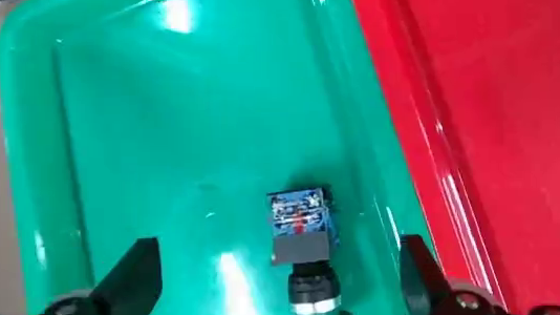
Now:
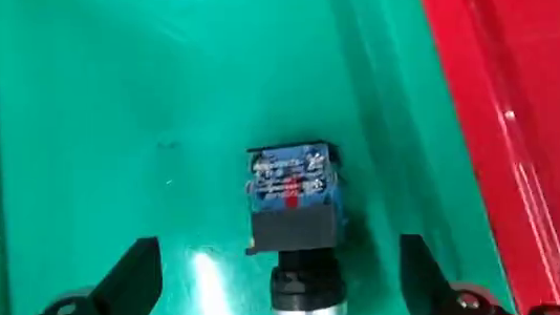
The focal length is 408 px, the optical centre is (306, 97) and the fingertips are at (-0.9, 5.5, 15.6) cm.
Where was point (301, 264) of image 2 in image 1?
[308, 271]
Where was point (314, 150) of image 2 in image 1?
[312, 193]
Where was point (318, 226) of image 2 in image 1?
[318, 245]
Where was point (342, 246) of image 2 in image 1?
[336, 258]
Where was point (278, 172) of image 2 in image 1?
[288, 209]
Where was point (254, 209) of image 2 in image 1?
[274, 235]
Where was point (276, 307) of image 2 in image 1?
[292, 301]
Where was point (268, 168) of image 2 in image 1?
[282, 206]
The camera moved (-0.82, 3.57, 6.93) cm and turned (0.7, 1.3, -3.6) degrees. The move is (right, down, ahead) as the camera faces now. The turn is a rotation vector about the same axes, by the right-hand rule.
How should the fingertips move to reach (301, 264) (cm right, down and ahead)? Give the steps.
In image 1: (308, 271)
Lens distortion: small
With the camera's turn undone = (308, 271) rotated by (-0.7, -1.3, 3.6) degrees = (288, 276)
Shift in x = 288 - 301 = -13 px
Pixels from centre = 288 - 306 = -18 px
Depth = (focal length · move right - pixels from centre · move ahead) / shift = (408 · (-0.82) - (-18) · 6.93) / (-13) = (-334.56 - (-124.74)) / (-13) = -209.82 / (-13) = 16.1 cm
Right of the camera = (x - centre x) · depth / focal length = (301 - 306) · 16.1 / 408 = -0.2 cm
Down from the camera = (y - centre y) · depth / focal length = (264 - 97) · 16.1 / 408 = 6.6 cm
Offset = (right, down, depth) - fingertips = (-0.2, 6.6, 16.1) - (-0.9, 5.5, 15.6) = (0.7, 1.1, 0.5) cm
Would the fingertips close on that exact spot? maybe
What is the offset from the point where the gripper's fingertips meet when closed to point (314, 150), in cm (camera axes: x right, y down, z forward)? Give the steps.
In image 1: (312, 193)
Lens distortion: small
With the camera's turn undone = (312, 193) rotated by (-0.7, -1.3, 3.6) degrees = (297, 198)
Shift in y = 198 - 150 = 48 px
Pixels from centre = 198 - 97 = 101 px
Depth = (focal length · move down - pixels from centre · move ahead) / shift = (408 · 3.57 - 101 · 6.93) / 48 = (1456.56 - 699.93) / 48 = 756.63 / 48 = 15.8 cm
Right of the camera = (x - centre x) · depth / focal length = (314 - 306) · 15.8 / 408 = 0.3 cm
Down from the camera = (y - centre y) · depth / focal length = (150 - 97) · 15.8 / 408 = 2.1 cm
Offset = (right, down, depth) - fingertips = (0.3, 2.1, 15.8) - (-0.9, 5.5, 15.6) = (1.2, -3.4, 0.2) cm
Would the fingertips close on that exact spot? no
